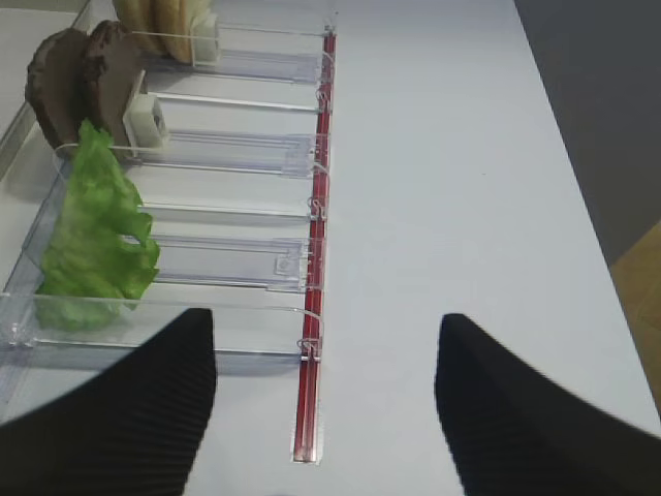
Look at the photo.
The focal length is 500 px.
how far is the hand from the meat patties @ (88, 67) at the finger tips
(Unit: inches) Roughly is fine.

11in.

How far is it from the fingertips to the spare lettuce @ (96, 238)? (Unit: inches) Roughly is fine.

8in.

